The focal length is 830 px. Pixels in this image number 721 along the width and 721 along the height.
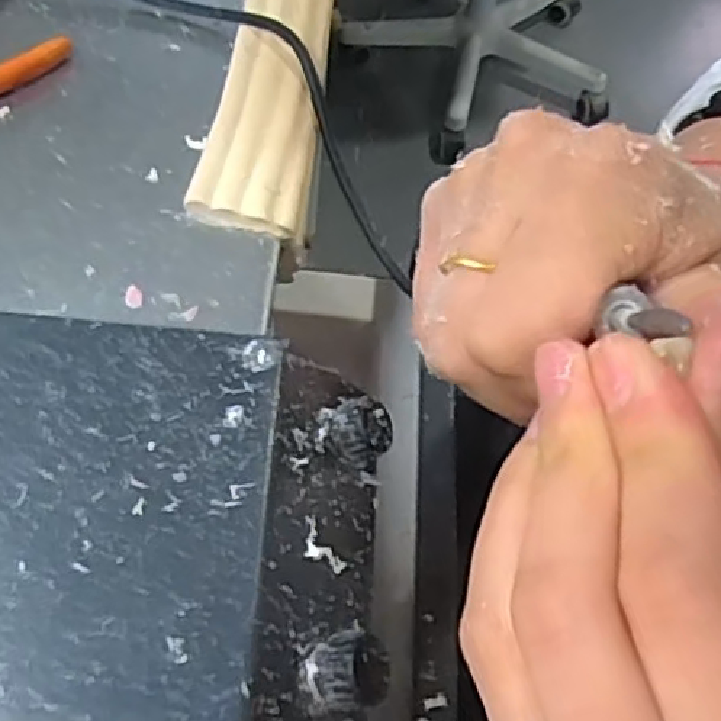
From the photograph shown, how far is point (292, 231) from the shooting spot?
31.1cm

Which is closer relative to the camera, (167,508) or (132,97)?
(167,508)

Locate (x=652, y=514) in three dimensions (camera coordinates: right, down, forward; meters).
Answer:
(0.042, 0.022, 0.126)

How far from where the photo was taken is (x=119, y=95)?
0.338 m

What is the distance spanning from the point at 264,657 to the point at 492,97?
55.62 inches

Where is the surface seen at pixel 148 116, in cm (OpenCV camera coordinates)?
(-8.9, -10.2, 33.3)

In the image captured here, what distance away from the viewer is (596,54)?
182.6 centimetres

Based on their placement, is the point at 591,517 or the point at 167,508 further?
the point at 167,508

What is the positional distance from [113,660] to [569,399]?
0.092 m

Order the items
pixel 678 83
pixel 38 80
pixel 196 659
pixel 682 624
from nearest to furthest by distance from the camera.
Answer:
pixel 682 624 < pixel 196 659 < pixel 38 80 < pixel 678 83

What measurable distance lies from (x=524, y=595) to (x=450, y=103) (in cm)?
134.0

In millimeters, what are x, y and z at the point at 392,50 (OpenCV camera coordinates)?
(57, -561, 1453)

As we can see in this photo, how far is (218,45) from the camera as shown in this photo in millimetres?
360

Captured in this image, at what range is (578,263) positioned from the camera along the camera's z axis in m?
0.158

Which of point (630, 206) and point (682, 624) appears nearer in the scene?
point (682, 624)

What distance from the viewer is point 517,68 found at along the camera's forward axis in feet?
4.764

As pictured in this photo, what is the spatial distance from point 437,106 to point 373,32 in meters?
0.184

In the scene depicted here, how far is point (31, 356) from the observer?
0.178m

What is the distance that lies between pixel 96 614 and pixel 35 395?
0.158 ft

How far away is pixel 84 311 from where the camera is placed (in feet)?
0.937

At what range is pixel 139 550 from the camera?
162mm

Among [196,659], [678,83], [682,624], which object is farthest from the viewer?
[678,83]
